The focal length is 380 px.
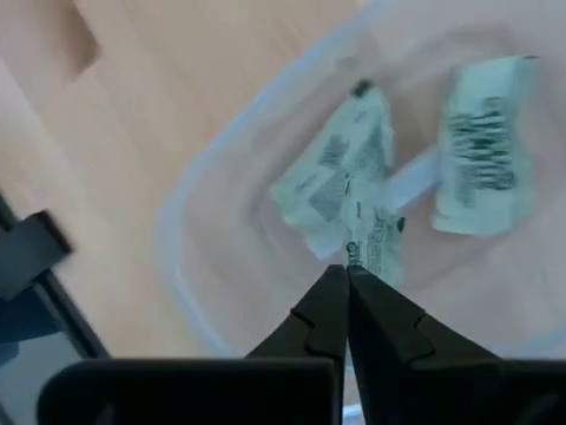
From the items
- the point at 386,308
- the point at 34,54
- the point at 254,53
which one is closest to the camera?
the point at 386,308

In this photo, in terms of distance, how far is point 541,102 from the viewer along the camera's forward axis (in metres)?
0.120

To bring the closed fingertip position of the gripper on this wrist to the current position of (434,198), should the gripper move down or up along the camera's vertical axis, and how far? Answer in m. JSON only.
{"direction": "up", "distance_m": 0.024}

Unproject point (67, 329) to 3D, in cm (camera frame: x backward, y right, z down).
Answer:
(-20.5, -11.2, 6.1)

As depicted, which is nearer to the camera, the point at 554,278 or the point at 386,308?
the point at 386,308

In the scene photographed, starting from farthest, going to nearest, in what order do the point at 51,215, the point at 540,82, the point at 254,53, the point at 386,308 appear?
1. the point at 51,215
2. the point at 254,53
3. the point at 540,82
4. the point at 386,308

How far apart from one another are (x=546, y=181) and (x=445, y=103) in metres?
0.044

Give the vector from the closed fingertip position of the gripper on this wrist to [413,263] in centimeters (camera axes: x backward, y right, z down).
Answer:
(-3.9, 3.4, 0.1)

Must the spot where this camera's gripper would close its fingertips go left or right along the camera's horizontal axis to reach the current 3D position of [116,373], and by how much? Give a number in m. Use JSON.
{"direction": "left", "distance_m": 0.032}

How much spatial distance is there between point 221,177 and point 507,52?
0.113 m

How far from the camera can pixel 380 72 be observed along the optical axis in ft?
0.432

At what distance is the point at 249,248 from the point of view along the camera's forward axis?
165 millimetres

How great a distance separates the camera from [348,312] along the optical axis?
7.8 centimetres

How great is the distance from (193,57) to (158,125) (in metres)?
0.032

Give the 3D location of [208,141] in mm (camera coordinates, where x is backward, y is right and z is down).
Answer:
(-157, -30, -29)

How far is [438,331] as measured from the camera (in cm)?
6.6

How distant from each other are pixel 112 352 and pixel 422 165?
0.180 m

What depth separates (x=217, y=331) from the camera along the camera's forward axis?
0.182 m

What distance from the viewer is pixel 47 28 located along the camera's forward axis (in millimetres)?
163

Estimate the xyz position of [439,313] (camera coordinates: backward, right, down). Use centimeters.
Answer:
(-15.0, 6.3, 4.1)

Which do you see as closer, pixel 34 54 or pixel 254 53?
pixel 254 53

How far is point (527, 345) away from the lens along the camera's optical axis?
14.2 cm

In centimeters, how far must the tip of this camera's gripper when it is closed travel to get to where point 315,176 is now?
4.3

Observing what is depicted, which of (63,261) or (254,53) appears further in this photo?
(63,261)

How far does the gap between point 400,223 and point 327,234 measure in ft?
0.091

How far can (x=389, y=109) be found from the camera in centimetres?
13.3

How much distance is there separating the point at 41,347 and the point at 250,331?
0.408 ft
